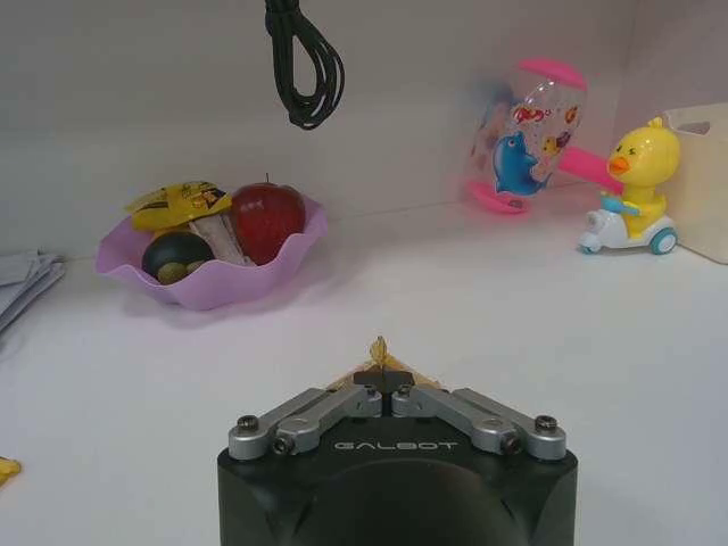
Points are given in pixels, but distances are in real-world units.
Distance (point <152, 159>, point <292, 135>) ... 6.2 in
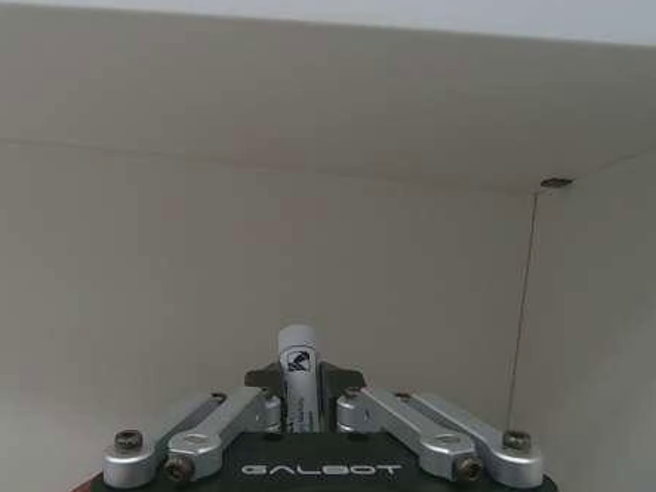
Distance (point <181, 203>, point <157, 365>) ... 4.3 in
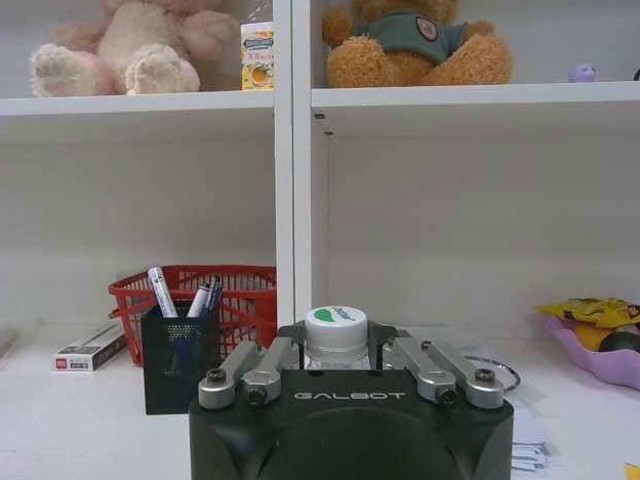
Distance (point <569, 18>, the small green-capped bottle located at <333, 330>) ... 25.8 in
